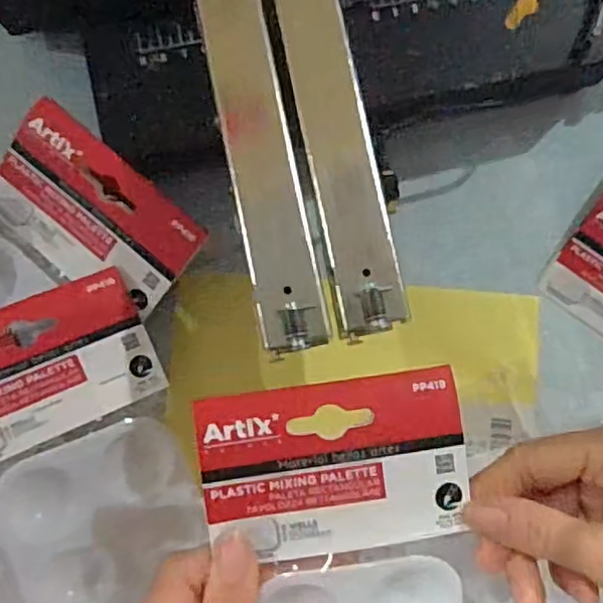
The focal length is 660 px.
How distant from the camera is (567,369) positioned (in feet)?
1.16

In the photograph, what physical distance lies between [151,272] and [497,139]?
7.66 inches

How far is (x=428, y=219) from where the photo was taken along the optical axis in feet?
1.17

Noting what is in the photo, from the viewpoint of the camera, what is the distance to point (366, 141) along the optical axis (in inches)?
9.98

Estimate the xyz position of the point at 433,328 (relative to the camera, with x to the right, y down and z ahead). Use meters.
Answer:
(0.072, 0.015, 0.354)

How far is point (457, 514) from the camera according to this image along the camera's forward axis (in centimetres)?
24.8

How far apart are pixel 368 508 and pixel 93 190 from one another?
7.64 inches

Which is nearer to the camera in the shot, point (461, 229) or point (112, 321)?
point (112, 321)

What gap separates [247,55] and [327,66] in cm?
3.2

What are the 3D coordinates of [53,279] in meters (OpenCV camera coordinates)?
(-0.119, -0.011, 0.328)

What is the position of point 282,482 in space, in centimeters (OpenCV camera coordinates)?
(-0.7, 6.8, 24.6)

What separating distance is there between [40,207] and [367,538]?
218 mm

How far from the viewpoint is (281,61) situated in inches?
10.26

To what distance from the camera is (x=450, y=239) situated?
1.178ft

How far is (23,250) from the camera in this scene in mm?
331

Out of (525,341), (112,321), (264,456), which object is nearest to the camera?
(264,456)

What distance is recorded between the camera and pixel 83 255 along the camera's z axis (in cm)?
32.8

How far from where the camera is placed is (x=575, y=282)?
35.1cm

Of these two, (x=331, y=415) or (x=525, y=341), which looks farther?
(x=525, y=341)

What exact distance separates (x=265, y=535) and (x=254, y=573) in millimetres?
14

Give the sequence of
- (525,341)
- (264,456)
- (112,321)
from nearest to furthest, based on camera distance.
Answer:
1. (264,456)
2. (112,321)
3. (525,341)

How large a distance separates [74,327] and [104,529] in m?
0.10

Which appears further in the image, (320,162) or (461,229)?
(461,229)
